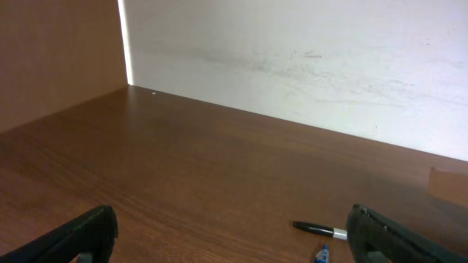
Operator: Where would you grab the marker at (x=335, y=233), its left or right side, to pull it out toward the nearest side edge of the image?
[1] left [2] right
Robot: 2
Operator: If you had to nudge the marker at (x=335, y=233) out of the gripper's reach, which direction, right or left, in the camera frame would you nudge it?
[1] left [2] right
Robot: 2
